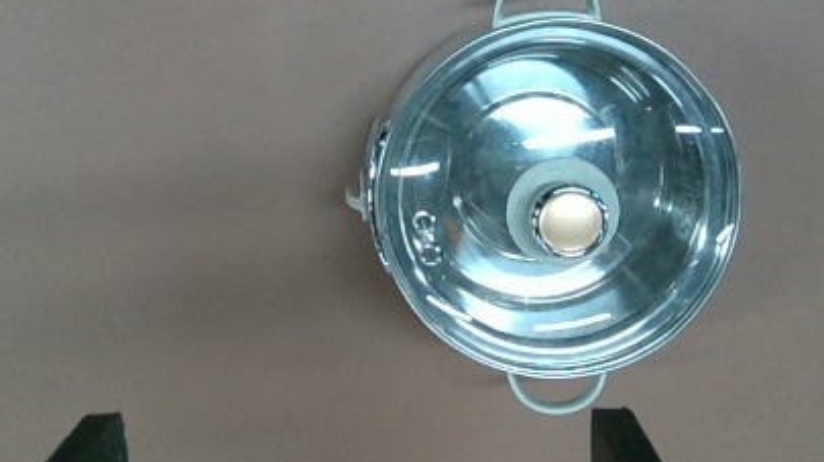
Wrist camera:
left/right shift for the lidded pot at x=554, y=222 - 9.9 cm to the right
gripper advance needed to reach the lidded pot - 30.6 cm
